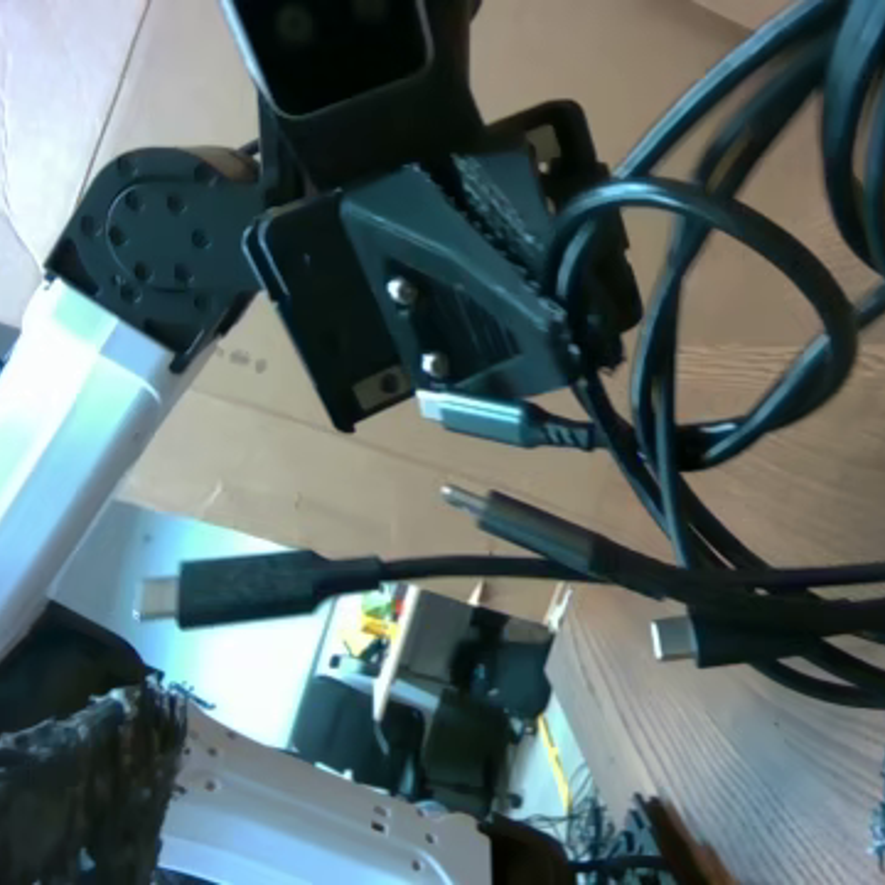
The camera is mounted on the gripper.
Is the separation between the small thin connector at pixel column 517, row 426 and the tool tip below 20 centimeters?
Yep
